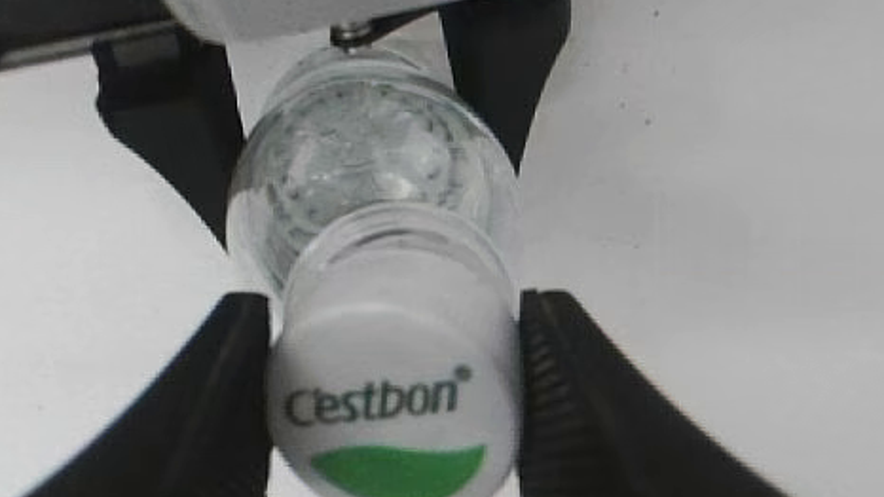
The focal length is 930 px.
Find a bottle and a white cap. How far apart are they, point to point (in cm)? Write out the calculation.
Bottle: at (374, 188), depth: about 15.5 cm
White cap: at (395, 359), depth: about 10.7 cm
Gap in the image plane: about 1.9 cm
Depth gap = 15.5 - 10.7 = 4.8 cm
Total distance = sqrt(gap in the image plane^2 + depth gap^2) = sqrt(1.9^2 + 4.8^2) = 5.2 cm
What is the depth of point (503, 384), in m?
0.107
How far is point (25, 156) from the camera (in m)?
0.273
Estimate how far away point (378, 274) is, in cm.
11.0
